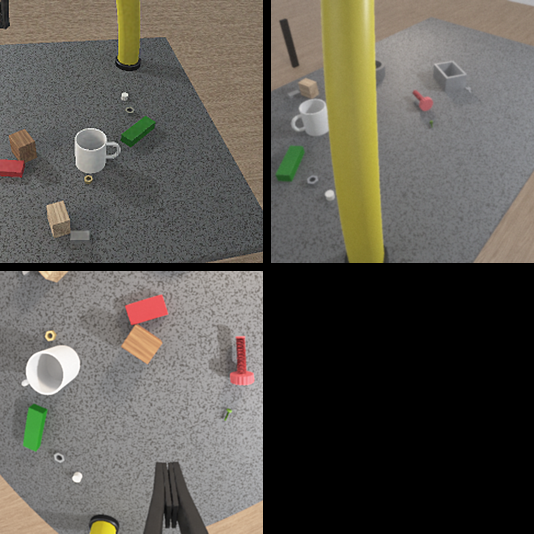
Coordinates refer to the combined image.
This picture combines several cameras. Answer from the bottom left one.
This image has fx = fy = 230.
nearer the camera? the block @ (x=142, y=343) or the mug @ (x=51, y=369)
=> The block
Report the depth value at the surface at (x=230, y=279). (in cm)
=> 37.7 cm
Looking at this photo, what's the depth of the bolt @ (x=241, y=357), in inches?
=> 15.7 in
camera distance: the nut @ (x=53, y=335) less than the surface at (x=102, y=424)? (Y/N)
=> Y
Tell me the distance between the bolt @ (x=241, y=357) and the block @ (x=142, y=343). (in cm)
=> 19.1 cm
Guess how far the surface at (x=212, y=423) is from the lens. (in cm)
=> 48.5 cm
